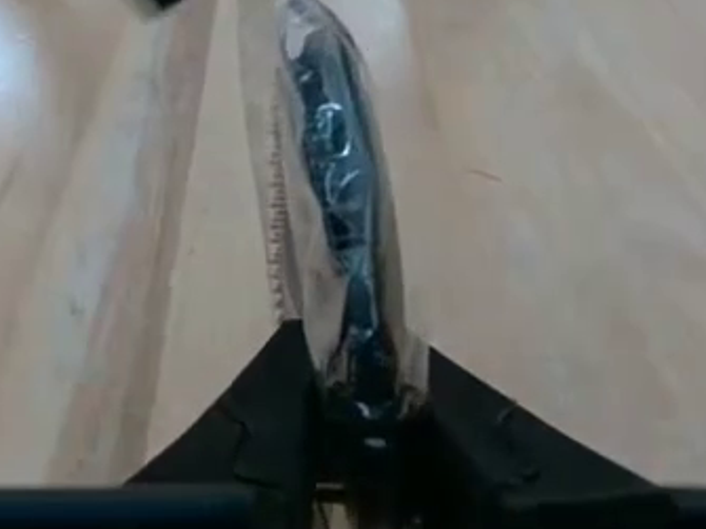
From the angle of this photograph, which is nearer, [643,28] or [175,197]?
[175,197]

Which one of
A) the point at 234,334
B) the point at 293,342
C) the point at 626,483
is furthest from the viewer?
the point at 234,334

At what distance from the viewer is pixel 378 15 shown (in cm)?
32.9

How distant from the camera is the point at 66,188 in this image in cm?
24.3

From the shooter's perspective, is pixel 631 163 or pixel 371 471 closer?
pixel 371 471

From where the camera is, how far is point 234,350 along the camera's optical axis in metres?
0.19

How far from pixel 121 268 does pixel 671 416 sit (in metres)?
0.16

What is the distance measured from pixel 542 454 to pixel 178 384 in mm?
134

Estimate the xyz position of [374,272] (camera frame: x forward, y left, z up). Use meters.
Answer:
(0.087, -0.002, -0.001)

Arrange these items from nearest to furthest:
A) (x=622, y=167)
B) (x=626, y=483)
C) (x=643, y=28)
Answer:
(x=626, y=483) → (x=622, y=167) → (x=643, y=28)

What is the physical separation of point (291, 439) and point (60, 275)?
170mm

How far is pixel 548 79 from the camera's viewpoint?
0.929 ft

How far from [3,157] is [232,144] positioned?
0.09 m

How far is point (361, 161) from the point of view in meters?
0.09

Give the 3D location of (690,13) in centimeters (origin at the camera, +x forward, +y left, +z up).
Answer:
(31.5, -14.7, 11.1)

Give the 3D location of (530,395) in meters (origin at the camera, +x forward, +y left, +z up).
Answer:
(0.181, -0.044, -0.033)

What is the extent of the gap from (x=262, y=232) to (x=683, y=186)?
0.14 m

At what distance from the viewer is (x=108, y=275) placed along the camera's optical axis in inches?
8.37

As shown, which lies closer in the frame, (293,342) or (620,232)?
(293,342)

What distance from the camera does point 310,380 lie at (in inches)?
3.33

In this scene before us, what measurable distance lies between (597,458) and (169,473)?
0.04 metres

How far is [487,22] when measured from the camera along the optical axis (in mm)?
319

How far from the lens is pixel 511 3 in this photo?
331mm
